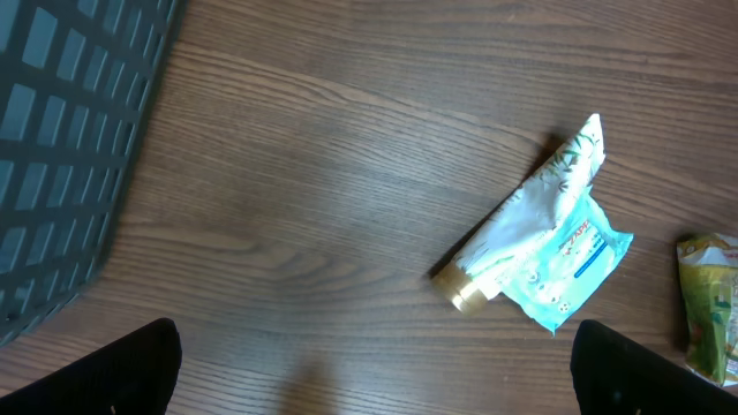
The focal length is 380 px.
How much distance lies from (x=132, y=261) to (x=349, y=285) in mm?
200

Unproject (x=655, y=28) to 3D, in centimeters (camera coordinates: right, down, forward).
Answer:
(29.0, -18.4, 37.7)

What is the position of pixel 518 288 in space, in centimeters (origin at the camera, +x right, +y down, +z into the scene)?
(13.9, 7.5, 35.1)

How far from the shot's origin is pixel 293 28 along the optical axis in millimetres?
342

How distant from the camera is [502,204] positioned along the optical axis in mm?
367

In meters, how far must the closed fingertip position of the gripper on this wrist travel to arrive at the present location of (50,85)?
0.22

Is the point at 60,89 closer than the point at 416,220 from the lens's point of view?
Yes

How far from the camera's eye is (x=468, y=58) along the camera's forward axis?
1.179 ft

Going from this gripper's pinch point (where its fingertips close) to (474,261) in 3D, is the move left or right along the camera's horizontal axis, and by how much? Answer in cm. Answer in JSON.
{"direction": "right", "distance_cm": 9.0}

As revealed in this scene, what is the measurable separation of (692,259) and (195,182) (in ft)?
1.56

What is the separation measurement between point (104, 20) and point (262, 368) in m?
0.30

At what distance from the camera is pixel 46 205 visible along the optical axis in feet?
0.73

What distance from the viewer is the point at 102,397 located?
69 mm

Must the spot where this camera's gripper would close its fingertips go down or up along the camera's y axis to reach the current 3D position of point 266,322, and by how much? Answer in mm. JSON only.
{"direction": "down", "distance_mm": 73}

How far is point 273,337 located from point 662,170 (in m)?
0.43

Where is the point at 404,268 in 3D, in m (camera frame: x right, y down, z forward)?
(0.032, 0.057, 0.362)

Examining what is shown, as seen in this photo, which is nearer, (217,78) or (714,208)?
(217,78)

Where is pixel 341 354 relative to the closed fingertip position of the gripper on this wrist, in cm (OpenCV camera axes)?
(-2.7, 10.7, 26.4)

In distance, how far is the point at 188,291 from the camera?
343 millimetres

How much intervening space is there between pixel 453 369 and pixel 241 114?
0.32 m

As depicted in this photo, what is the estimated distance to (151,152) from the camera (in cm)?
33.5

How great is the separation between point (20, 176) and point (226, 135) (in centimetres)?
16.5

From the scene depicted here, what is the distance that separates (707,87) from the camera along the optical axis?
0.39 m

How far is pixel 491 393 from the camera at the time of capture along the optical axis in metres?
0.38

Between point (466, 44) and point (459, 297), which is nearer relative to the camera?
point (459, 297)

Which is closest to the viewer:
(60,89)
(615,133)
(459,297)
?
(60,89)

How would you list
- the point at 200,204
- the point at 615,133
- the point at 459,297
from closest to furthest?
the point at 459,297 < the point at 200,204 < the point at 615,133
